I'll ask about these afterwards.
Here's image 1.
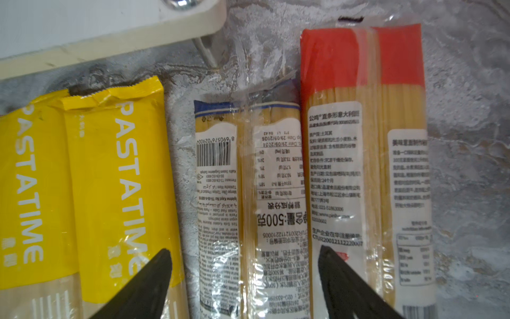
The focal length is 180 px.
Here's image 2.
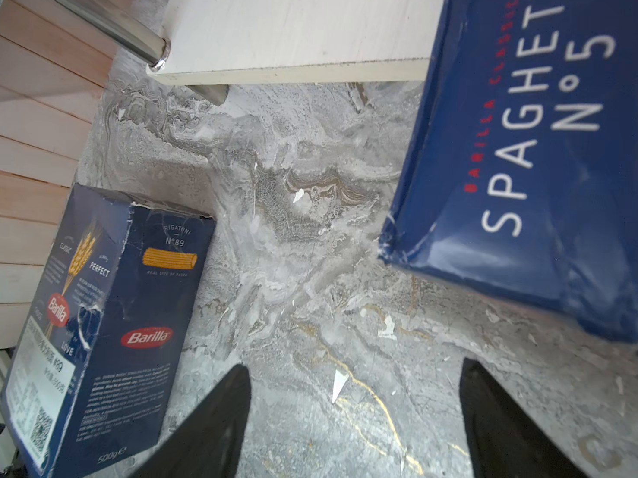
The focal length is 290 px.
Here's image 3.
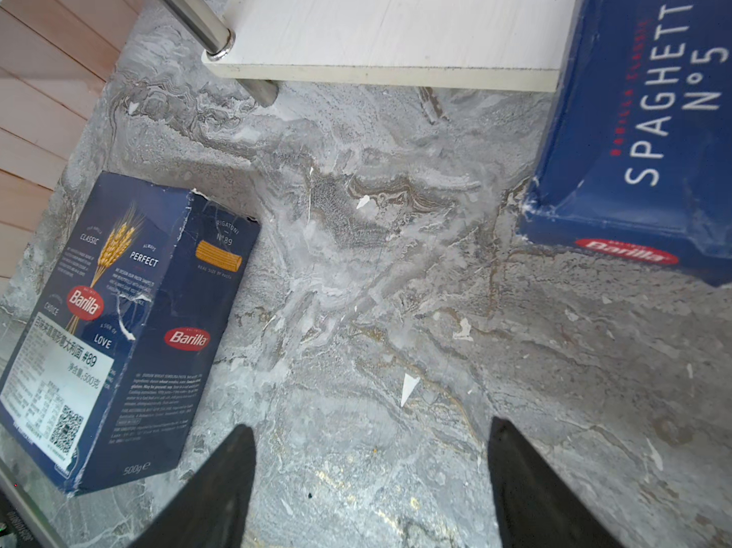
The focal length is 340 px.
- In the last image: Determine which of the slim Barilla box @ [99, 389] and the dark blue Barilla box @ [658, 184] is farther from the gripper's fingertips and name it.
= slim Barilla box
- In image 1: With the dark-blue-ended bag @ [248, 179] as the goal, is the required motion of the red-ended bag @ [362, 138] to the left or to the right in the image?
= left
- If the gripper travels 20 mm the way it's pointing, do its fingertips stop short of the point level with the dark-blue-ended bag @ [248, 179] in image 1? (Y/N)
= Y
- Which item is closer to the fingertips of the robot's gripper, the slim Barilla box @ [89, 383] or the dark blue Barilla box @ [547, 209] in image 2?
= dark blue Barilla box
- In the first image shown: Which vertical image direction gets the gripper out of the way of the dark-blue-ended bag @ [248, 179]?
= down
